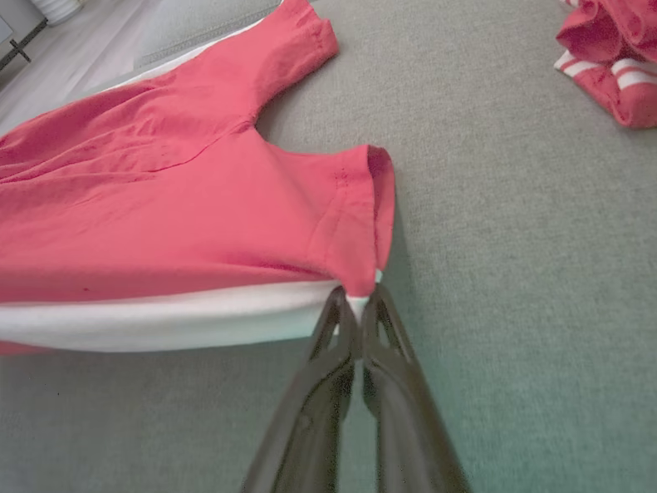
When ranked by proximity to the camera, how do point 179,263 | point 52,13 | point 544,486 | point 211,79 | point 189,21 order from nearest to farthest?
point 544,486
point 179,263
point 211,79
point 189,21
point 52,13

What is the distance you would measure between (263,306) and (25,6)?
3983 mm

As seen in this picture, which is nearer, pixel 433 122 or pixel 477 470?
pixel 477 470

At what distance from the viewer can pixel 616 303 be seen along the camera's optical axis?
0.15 meters

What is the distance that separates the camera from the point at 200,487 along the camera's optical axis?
17.5cm

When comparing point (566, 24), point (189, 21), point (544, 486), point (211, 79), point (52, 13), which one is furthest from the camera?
point (52, 13)

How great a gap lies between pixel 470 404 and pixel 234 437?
10.3cm

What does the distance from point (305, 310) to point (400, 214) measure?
0.09 m

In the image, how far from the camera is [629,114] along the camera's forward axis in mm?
175

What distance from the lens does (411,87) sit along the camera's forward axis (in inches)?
10.03

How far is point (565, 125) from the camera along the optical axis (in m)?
0.20

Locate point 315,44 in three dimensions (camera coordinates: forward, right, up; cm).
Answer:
(30.5, -0.9, 14.7)

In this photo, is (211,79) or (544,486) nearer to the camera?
(544,486)

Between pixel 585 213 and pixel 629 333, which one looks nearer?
pixel 629 333

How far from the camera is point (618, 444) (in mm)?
126

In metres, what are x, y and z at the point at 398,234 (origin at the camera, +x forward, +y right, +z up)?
(0.198, 0.034, 0.006)

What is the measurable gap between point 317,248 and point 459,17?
23.5 cm

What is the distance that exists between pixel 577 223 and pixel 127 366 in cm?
23.1

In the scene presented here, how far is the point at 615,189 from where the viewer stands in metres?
0.17

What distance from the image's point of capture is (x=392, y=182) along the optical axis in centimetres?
19.4

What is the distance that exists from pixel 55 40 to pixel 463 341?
3.44m

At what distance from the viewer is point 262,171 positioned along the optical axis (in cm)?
21.2

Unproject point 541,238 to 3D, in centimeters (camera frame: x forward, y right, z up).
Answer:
(17.1, 9.2, 0.4)
